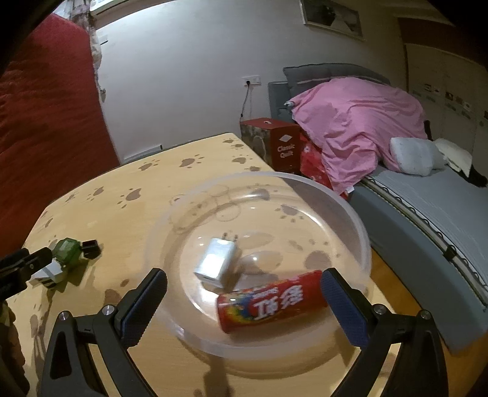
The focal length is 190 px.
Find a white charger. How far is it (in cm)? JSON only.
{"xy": [218, 262], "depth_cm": 16.9}
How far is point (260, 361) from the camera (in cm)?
11.6
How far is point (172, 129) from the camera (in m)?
1.504
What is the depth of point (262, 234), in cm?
22.1
